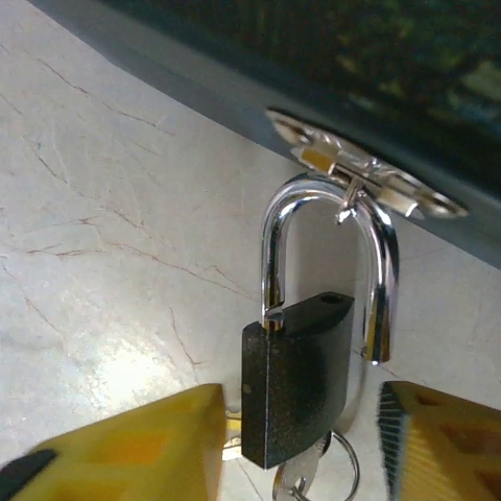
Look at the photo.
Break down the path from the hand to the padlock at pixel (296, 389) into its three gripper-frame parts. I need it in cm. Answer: Left by 0.1 centimeters; up by 0.7 centimeters; back by 0.1 centimeters.
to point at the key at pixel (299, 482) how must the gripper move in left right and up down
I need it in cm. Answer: Left by 0.1 centimeters; down by 2.9 centimeters.
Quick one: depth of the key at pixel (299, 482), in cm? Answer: About 10.6 centimeters.
